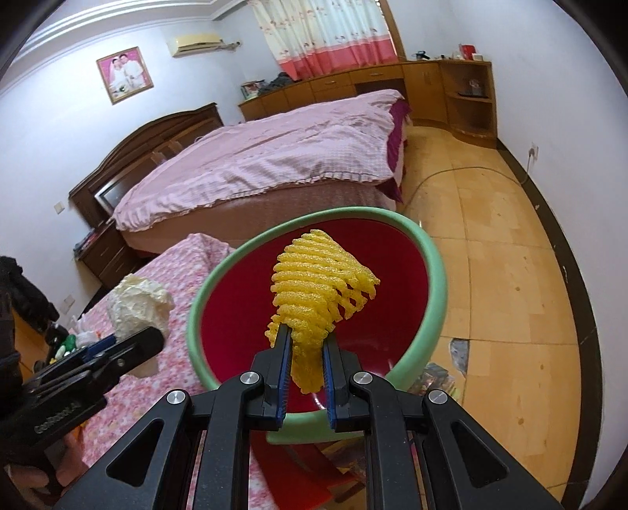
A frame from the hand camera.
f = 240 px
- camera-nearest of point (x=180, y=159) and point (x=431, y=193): Point (x=431, y=193)
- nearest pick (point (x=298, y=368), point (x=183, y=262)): Point (x=298, y=368)
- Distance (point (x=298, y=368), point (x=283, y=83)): 3.4 metres
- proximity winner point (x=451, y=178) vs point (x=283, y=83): Point (x=451, y=178)
